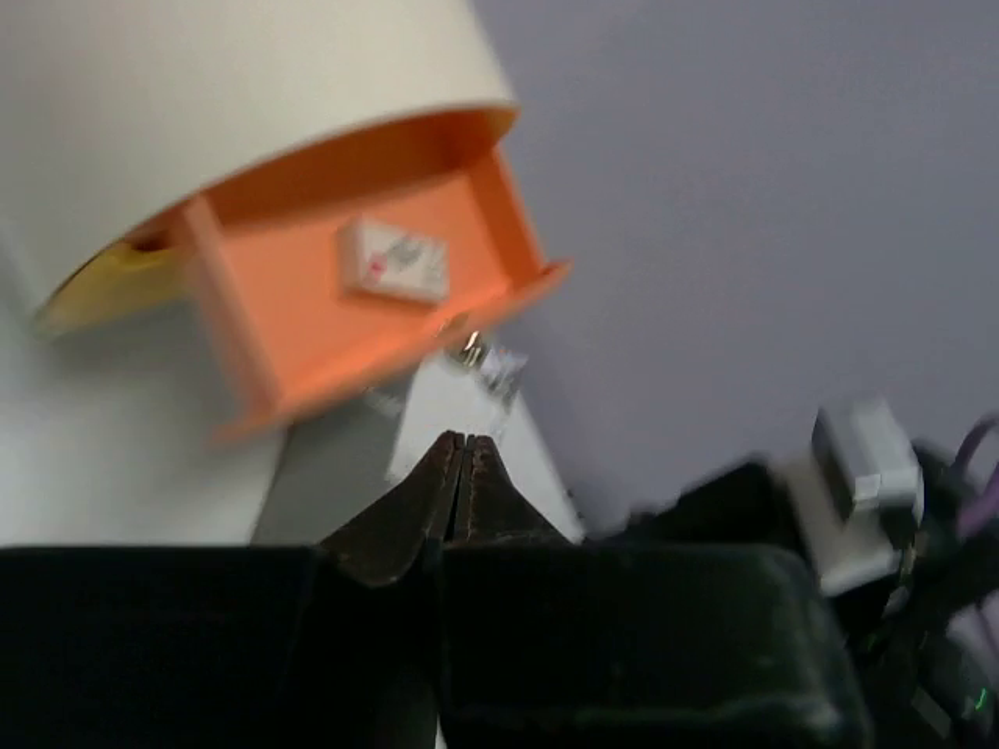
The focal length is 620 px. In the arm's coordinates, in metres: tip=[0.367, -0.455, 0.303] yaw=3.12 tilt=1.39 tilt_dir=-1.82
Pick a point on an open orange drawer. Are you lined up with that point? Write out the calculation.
Open orange drawer: at (375, 297)
Where the gripper would land if it went straight down: (68, 544)
Offset right in the picture ≈ 0.048 m
Offset up in the picture ≈ 0.102 m
Picture right, in the arm's axes = (cos(yaw), sin(yaw)) = (cos(3.12), sin(3.12)) = (-1.000, 0.022)
Picture up, in the arm's axes = (-sin(yaw), cos(yaw)) = (-0.022, -1.000)
Move = offset right * picture right + offset up * picture up = 0.048 * (-1.000, 0.022) + 0.102 * (-0.022, -1.000) = (-0.050, -0.101) m
New position = tip + move = (0.367, -0.455) + (-0.050, -0.101) = (0.317, -0.556) m
Distance to move = sqrt((-0.050)^2 + (-0.101)^2) = 0.113 m
Lined up (within 0.02 m)? 0.113 >= 0.02, so no
